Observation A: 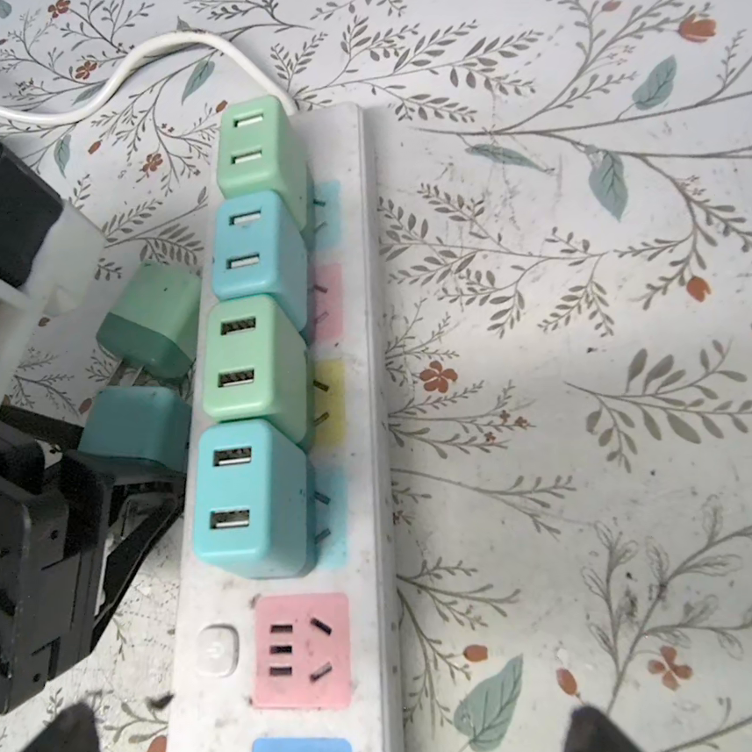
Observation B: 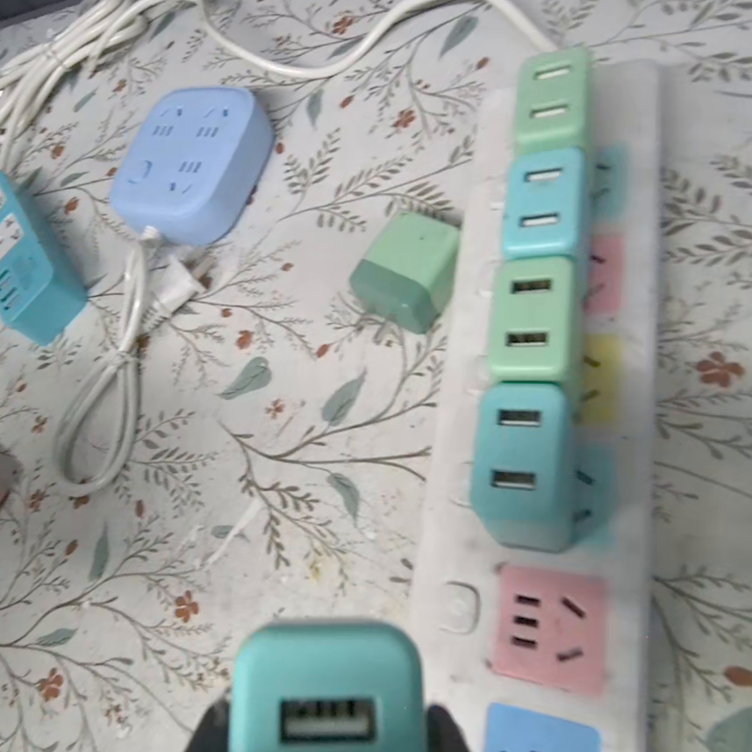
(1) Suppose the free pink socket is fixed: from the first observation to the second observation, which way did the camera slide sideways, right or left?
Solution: left
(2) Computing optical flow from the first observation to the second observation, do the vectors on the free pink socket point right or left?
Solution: right
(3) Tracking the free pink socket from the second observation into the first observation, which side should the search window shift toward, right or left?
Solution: left
